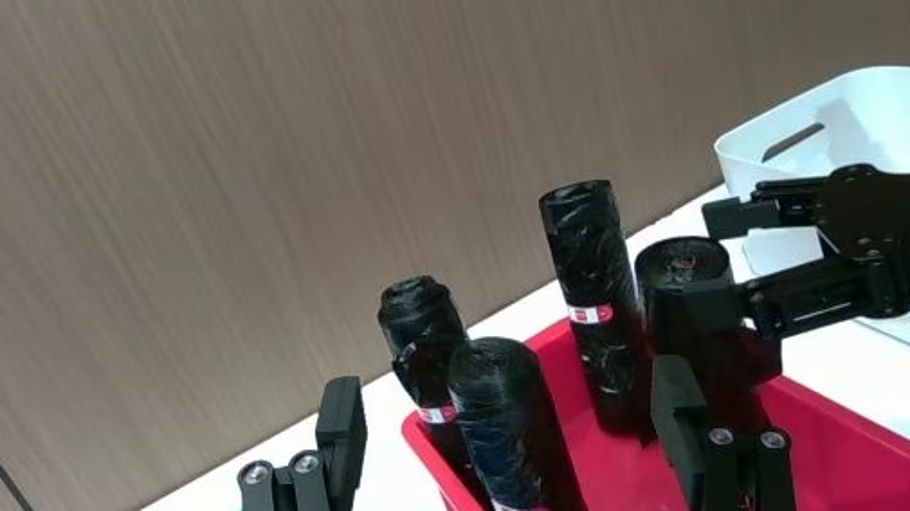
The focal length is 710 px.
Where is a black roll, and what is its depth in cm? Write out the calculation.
Location: (509, 423)
Edge pixels: (470, 456), (560, 428)
Size in the image = sqrt((560 - 470)^2 + (456 - 428)^2) = 94 px
Real size ≈ 4.0 cm
Depth = focal length * real size / size in the image = 710 * 4.0 / 94 = 30.2 cm
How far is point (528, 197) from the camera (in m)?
0.64
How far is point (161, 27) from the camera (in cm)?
47.7
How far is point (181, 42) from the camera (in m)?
0.48
